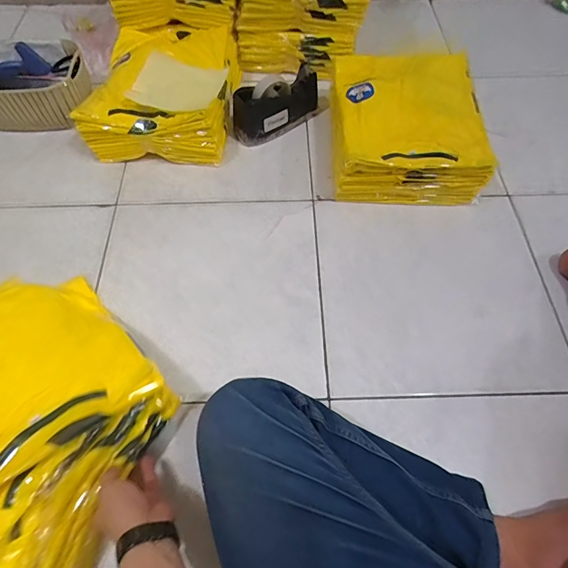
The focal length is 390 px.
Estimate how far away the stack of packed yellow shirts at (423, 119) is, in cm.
80.5
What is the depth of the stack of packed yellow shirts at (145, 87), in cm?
85.5
